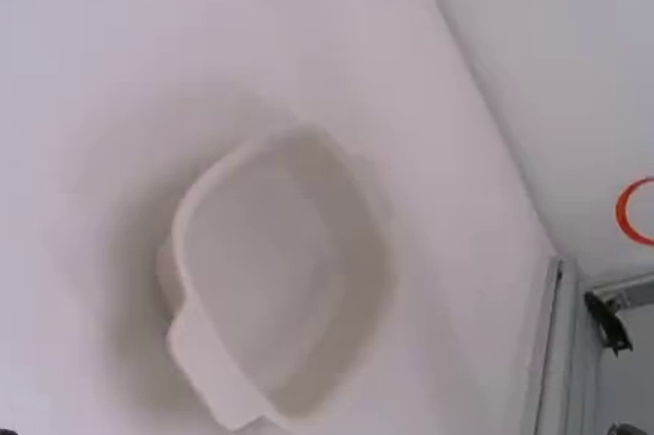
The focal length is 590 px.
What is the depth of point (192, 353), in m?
0.248
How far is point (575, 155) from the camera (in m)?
0.892
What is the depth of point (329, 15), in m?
0.558
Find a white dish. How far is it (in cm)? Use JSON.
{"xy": [276, 257], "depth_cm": 37.7}
